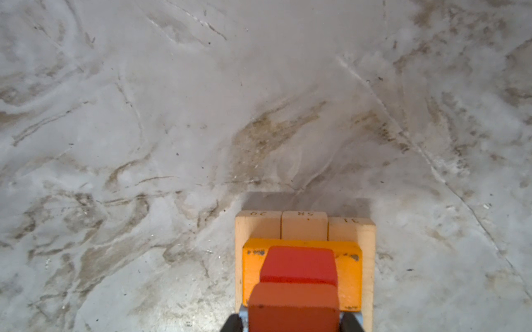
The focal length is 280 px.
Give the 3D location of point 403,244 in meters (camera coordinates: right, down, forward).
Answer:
(0.079, 0.042, 0.151)

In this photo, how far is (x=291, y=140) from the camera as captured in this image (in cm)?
15.8

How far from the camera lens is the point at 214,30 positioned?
0.16 meters

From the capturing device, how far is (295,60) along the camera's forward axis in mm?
154

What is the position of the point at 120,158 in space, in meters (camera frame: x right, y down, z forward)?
(-0.085, -0.004, 0.174)

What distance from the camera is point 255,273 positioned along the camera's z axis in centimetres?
13.5

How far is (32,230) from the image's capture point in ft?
0.61

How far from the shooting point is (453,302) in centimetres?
14.9

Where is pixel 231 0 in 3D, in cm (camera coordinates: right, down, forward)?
(-1.8, -8.6, 15.8)

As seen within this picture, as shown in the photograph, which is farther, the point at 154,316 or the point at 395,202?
the point at 154,316

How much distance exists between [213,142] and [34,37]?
120 millimetres

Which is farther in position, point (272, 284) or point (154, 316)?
point (154, 316)

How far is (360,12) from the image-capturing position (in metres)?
0.15

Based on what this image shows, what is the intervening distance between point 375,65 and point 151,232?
158 mm

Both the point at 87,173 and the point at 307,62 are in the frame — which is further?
the point at 87,173

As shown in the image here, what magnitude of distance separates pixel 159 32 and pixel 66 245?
0.13m

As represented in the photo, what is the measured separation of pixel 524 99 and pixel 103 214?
0.24 m

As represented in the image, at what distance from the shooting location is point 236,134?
16.2 cm

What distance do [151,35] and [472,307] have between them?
233 millimetres

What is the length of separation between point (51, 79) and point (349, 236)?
19.1cm

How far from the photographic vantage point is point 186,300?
173 mm

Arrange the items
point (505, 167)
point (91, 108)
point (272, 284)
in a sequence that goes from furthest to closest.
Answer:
point (91, 108) → point (505, 167) → point (272, 284)

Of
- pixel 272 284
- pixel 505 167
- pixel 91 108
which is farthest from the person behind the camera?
pixel 91 108
